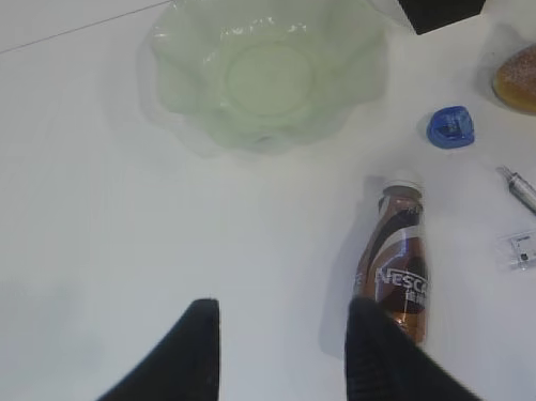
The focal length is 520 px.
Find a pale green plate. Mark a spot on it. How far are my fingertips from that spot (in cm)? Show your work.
Where the fingertips would meet: at (282, 336), depth ~ 12.0 cm
Pale green plate: at (268, 44), depth ~ 55.5 cm
Ahead = object depth - fingertip depth = 55.5 - 12.0 = 43.5 cm
Right of the fingertips ~ -0.7 cm
Down from the fingertips ~ -19.3 cm
Total distance = sqrt(ahead**2 + right**2 + down**2) = sqrt(43.5**2 + (-0.7)**2 + (-19.3)**2) = 47.6 cm
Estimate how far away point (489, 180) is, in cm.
48.4
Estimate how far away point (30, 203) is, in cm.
50.9
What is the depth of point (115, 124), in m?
0.535
